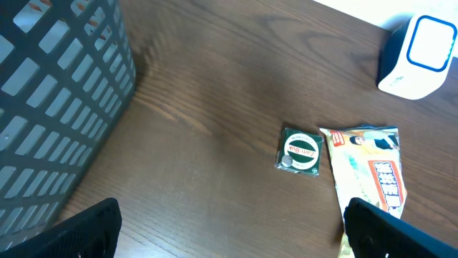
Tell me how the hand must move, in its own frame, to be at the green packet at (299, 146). Right by 0.11m, down by 0.11m and forward by 0.24m.
